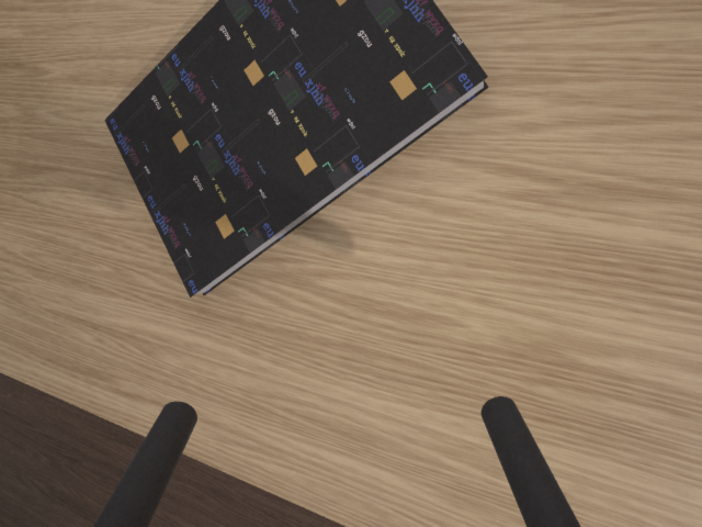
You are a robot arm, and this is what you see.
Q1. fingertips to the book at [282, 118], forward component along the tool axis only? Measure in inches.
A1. Approx. 6.1 in

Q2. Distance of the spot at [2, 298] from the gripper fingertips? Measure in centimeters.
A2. Approx. 39.2 cm

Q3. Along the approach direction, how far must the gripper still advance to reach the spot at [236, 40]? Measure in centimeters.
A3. Approx. 18.6 cm

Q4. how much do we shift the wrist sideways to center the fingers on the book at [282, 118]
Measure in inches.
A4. Left 1.5 in

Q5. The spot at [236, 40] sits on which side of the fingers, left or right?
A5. Left

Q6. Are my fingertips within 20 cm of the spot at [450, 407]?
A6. Yes

